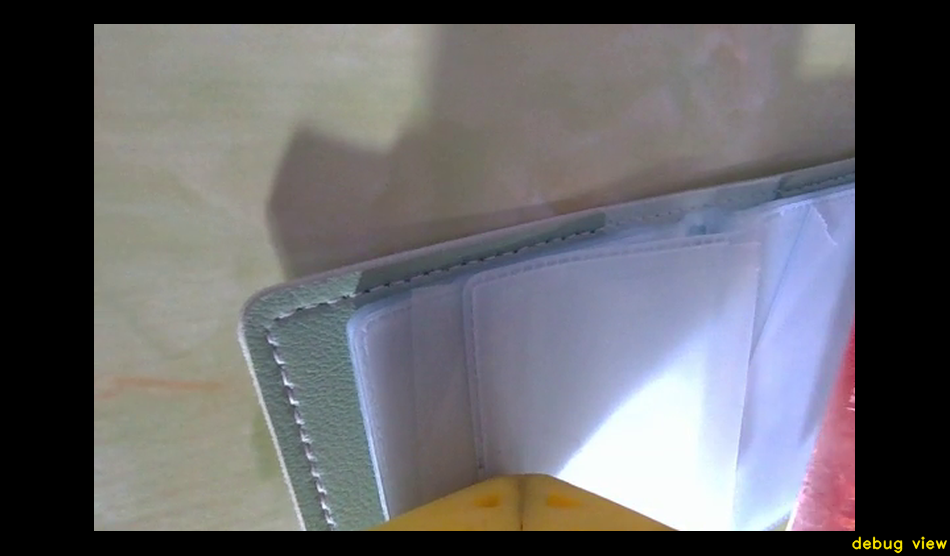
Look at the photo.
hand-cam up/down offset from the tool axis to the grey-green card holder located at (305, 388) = 2.7 centimeters up
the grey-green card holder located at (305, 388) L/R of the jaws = Left
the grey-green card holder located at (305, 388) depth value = 7.3 centimeters
